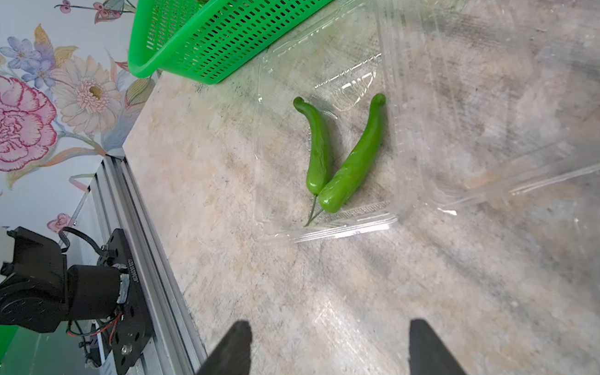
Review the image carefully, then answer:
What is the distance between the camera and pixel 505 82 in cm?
19.8

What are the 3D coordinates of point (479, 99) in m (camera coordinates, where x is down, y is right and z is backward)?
(-0.059, 0.129, -0.206)

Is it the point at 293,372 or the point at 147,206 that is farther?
the point at 147,206

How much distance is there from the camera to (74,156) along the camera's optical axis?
650 millimetres

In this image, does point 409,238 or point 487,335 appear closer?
point 487,335

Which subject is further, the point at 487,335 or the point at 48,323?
the point at 48,323

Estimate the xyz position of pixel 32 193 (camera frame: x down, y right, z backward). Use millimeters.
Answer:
(7, -509, -646)

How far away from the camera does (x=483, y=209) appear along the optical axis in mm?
191

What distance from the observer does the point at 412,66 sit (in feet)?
0.814

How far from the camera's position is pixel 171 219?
1.457ft

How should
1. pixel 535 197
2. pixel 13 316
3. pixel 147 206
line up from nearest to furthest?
1. pixel 535 197
2. pixel 13 316
3. pixel 147 206

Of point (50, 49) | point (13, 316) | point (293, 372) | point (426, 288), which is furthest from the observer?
point (50, 49)

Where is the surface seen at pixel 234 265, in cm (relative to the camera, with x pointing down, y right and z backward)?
(7.4, -6.7, -33.7)

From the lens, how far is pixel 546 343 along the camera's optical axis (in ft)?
0.520

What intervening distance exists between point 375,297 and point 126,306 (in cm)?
35.9

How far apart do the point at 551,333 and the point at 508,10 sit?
0.657 feet

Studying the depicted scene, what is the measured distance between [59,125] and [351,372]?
65.6 cm

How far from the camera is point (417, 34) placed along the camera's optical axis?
0.827 ft

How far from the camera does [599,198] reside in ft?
0.507

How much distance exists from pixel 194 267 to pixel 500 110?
34.5 centimetres

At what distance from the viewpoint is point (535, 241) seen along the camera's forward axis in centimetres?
17.0

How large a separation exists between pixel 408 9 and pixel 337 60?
0.261 feet

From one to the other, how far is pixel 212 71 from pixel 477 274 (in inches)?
14.63
